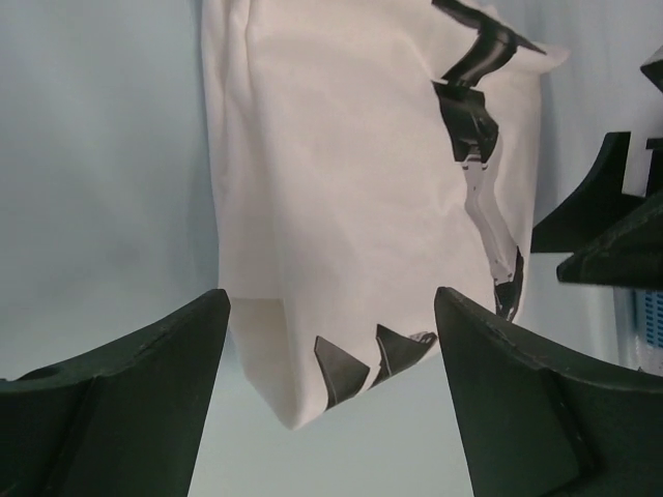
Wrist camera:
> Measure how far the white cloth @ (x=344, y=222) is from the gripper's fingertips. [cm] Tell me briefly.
The white cloth @ (x=344, y=222) lies roughly 5.9 cm from the fingertips.
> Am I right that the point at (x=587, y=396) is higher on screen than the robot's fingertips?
No.
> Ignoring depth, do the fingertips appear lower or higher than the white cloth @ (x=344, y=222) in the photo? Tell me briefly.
The fingertips are lower in the photo.
